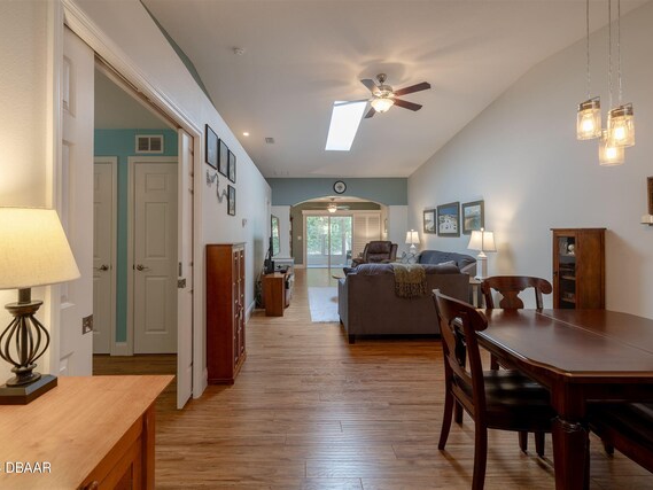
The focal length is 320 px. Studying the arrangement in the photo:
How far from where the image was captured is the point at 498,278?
2266mm

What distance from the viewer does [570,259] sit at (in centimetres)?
305

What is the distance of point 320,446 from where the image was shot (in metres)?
1.92

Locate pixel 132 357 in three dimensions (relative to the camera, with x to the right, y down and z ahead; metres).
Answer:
(-2.01, 1.16, 3.27)

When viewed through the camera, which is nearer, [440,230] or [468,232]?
[468,232]

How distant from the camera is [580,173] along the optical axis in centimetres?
326

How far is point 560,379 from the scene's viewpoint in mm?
1163

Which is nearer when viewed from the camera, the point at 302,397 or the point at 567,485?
the point at 567,485

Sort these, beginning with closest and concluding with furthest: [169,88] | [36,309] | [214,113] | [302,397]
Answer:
[36,309], [169,88], [302,397], [214,113]

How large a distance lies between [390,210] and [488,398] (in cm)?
771

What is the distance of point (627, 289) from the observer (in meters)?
2.78

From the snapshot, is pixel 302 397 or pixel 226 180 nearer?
pixel 302 397

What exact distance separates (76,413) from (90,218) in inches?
35.2

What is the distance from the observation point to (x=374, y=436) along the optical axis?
6.59 feet

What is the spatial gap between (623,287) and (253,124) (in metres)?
4.77

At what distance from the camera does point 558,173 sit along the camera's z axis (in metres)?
3.54

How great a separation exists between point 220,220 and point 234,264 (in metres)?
0.66

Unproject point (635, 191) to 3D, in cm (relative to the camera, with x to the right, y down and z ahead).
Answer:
(264, -46, 271)

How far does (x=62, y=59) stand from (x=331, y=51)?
238 cm

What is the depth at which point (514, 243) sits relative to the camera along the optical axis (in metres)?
4.33

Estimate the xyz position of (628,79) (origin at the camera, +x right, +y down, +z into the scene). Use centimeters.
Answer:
(258, -141, 271)

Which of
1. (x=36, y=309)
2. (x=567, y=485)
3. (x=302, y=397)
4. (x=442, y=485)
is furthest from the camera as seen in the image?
(x=302, y=397)

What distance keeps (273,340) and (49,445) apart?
3.17 meters
